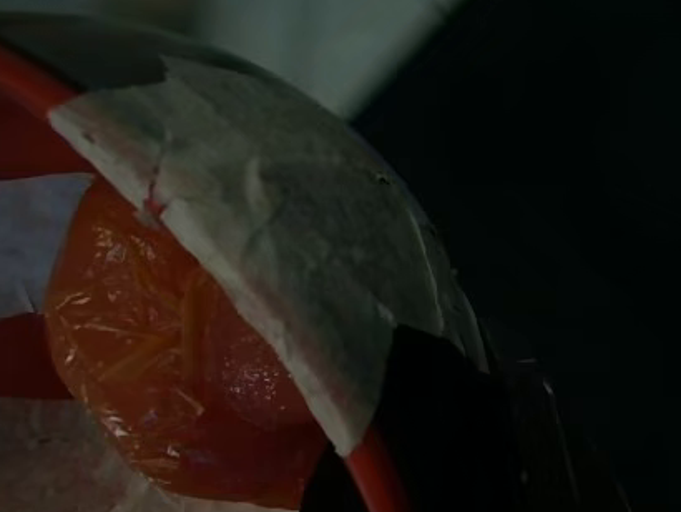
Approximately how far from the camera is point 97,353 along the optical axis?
0.428ft

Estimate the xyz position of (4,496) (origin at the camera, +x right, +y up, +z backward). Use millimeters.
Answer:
(-79, -56, -160)

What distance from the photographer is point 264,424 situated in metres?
0.13

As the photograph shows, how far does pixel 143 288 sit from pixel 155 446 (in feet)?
0.10

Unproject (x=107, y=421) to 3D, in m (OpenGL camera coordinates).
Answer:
(-0.044, -0.032, -0.130)

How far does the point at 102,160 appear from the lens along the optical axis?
61mm

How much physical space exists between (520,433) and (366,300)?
0.02m

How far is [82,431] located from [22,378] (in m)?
0.02

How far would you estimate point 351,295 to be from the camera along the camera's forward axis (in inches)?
2.50

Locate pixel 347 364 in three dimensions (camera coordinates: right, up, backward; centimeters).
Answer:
(0.1, -1.0, -6.0)

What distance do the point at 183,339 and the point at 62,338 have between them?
25 millimetres

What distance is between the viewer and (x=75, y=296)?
0.13m

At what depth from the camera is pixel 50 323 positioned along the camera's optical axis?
0.441ft

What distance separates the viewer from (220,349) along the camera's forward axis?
0.412 feet

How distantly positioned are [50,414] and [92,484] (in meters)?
0.02

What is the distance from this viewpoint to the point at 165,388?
0.422 ft

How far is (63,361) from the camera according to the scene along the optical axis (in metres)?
0.13
